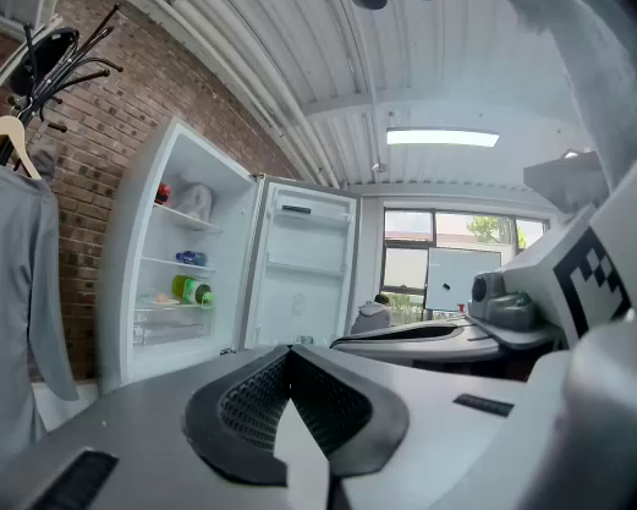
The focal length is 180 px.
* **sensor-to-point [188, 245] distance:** 35.0 inches
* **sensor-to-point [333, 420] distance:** 2.7 inches
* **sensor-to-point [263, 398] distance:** 3.0 inches
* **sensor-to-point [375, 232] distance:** 130.4 inches
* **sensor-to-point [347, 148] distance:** 96.3 inches
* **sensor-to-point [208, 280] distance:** 32.0 inches
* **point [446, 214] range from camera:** 128.3 inches
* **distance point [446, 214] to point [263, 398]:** 163.5 inches
